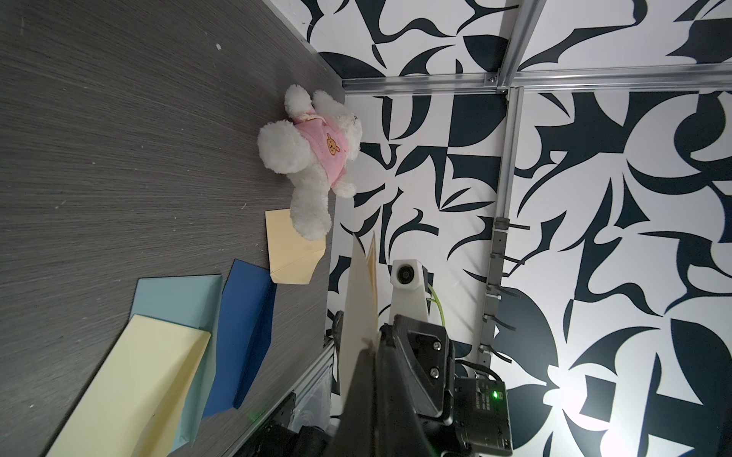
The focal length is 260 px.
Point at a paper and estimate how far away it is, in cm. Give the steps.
Position in the image: (126, 416)
Edges: (91, 381), (181, 413)
Size in the image = √((181 − 91)² + (413 − 381)²) = 96 px
Real size ≈ 11.1 cm
Distance from the camera = focal length × real size / size in the image = 260 × 11.1 / 96 = 30.1 cm
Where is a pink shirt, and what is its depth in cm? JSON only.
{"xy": [329, 145], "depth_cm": 50.1}
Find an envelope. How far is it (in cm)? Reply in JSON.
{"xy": [181, 300], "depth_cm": 33.5}
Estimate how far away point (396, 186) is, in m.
0.755
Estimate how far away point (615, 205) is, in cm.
59.2
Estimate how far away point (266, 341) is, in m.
0.459
